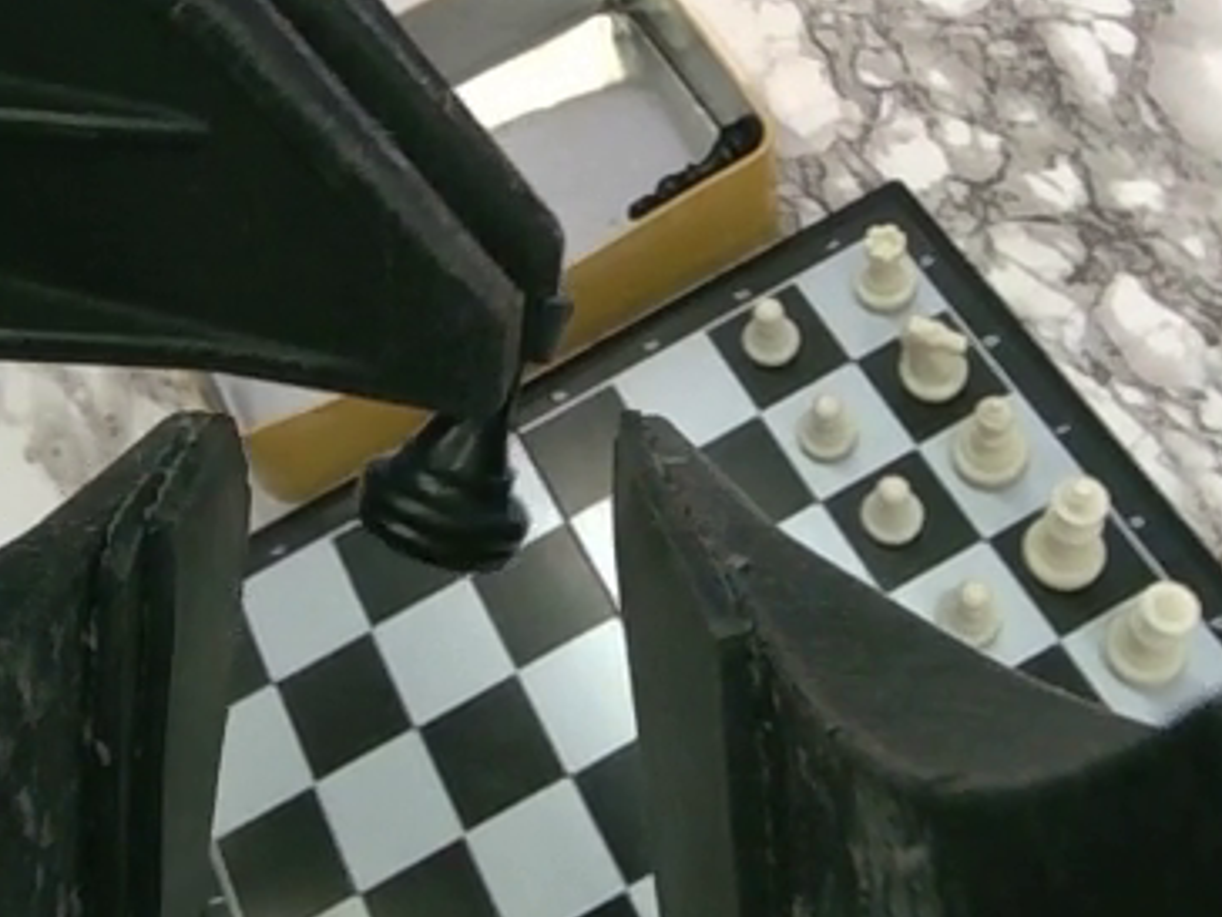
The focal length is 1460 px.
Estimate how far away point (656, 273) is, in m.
0.440
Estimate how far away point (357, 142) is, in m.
0.130
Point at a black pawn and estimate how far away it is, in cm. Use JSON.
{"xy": [441, 505], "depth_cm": 14.0}
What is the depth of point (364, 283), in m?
0.134
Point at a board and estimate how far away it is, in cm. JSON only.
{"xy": [431, 821], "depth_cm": 38.5}
